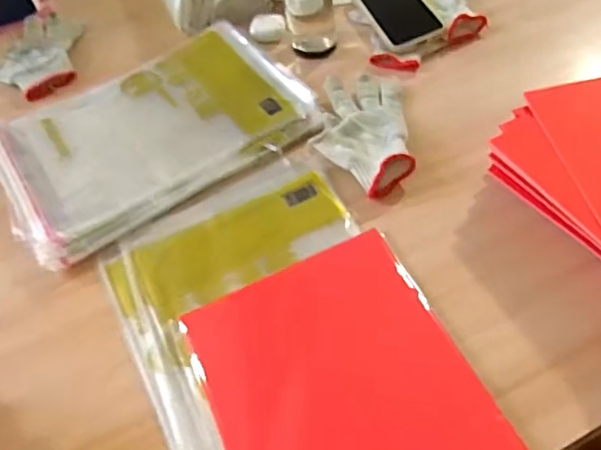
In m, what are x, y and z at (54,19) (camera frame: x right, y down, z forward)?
(-0.365, -0.310, 0.901)

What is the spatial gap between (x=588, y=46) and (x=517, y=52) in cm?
10.6

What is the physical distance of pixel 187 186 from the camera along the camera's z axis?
0.657 m

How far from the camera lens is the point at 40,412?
1.757ft

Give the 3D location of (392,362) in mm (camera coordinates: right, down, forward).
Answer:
(83, 122, 517)

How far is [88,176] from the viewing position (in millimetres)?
683

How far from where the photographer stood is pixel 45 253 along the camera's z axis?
618mm

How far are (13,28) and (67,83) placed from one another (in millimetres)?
177

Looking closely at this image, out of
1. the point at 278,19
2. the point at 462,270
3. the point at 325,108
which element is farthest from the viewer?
the point at 278,19

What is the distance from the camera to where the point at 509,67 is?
738mm

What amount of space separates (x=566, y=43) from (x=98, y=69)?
0.651 metres

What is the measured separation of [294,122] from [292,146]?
0.045 metres

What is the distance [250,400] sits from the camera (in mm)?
507

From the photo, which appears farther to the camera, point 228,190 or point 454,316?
point 228,190

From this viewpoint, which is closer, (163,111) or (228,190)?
(228,190)

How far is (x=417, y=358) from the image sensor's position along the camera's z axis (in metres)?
0.514

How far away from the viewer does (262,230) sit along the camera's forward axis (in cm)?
61.2

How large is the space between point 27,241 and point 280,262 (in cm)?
26.1

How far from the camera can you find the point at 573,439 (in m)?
0.453

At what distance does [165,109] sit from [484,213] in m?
0.410

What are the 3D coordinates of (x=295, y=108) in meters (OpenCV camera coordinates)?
(-0.005, -0.142, 0.705)

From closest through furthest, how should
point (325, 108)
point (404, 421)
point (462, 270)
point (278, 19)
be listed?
point (404, 421)
point (462, 270)
point (325, 108)
point (278, 19)

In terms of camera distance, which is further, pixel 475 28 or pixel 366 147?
pixel 475 28
